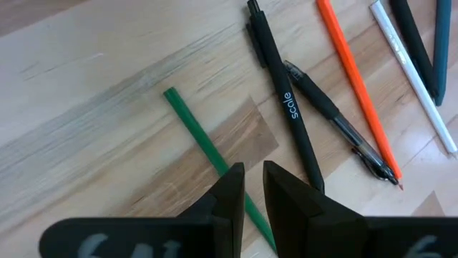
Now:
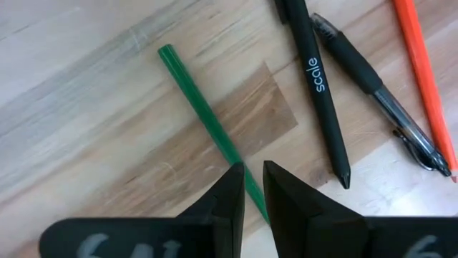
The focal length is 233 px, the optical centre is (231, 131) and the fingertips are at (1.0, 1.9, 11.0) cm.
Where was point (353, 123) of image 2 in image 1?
[321, 144]
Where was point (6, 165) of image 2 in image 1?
[19, 191]
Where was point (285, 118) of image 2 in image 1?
[268, 141]
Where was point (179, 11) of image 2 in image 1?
[183, 58]
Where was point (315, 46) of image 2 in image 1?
[288, 83]
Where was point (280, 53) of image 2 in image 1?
[262, 89]
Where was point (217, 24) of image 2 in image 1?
[213, 67]
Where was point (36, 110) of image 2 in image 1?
[55, 136]
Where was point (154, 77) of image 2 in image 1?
[160, 109]
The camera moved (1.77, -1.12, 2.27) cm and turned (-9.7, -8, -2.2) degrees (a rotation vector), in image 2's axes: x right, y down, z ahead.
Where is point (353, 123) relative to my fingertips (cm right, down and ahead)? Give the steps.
Match in image 1: (321, 144)
Lens distortion: small
Corrected for the turn = (321, 144) rotated by (9.7, 8, 2.2) degrees = (361, 108)
Disparity in y = 108 - 123 = -15 px
Pixels from centre = 108 - 131 = -23 px
Depth = (focal length * move down - pixels from centre * move ahead) / disparity = (233 * (-1.12) - (-23) * 2.27) / (-15) = (-260.96 - (-52.21)) / (-15) = -208.75 / (-15) = 13.9 cm
Right of the camera = (x - centre x) * depth / focal length = (353 - 231) * 13.9 / 233 = 7.3 cm
Down from the camera = (y - centre y) * depth / focal length = (123 - 131) * 13.9 / 233 = -0.5 cm
Offset = (right, down, depth) - fingertips = (7.3, -0.5, 13.9) - (1.0, 1.9, 11.0) = (6.3, -2.4, 2.9) cm
Between the fingers? no
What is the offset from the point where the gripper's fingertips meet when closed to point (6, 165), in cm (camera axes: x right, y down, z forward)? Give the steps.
Match in image 1: (19, 191)
Lens distortion: small
Corrected for the turn = (19, 191) rotated by (9.7, 8, 2.2) degrees = (75, 140)
Disparity in x = 75 - 6 = 69 px
Pixels from centre = 75 - 231 = -156 px
Depth = (focal length * move right - pixels from centre * move ahead) / disparity = (233 * 1.77 - (-156) * 2.27) / 69 = (412.41 - (-354.12)) / 69 = 766.53 / 69 = 11.1 cm
Right of the camera = (x - centre x) * depth / focal length = (6 - 231) * 11.1 / 233 = -10.7 cm
Down from the camera = (y - centre y) * depth / focal length = (165 - 131) * 11.1 / 233 = 1.6 cm
Offset = (right, down, depth) - fingertips = (-10.7, 1.6, 11.1) - (1.0, 1.9, 11.0) = (-11.7, -0.3, 0.1) cm
Between the fingers? no
